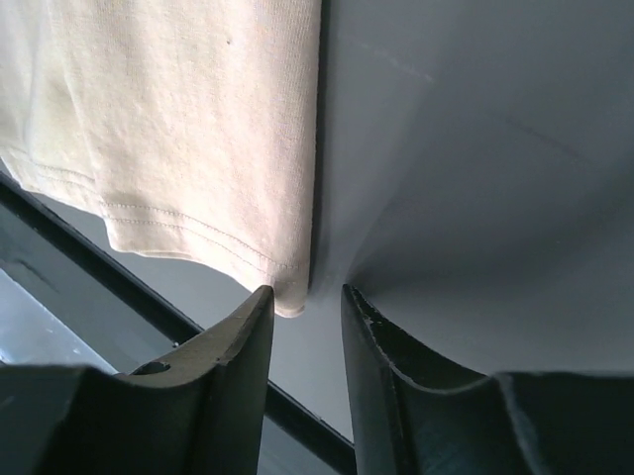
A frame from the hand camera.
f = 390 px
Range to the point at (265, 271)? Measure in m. ~0.152 m
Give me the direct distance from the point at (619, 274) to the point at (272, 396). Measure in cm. ~20.2 cm
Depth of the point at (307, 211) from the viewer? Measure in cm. ~13.3 cm
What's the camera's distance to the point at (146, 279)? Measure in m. ~0.240 m
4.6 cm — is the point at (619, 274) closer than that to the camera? no
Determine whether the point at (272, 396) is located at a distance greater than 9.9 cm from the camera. yes
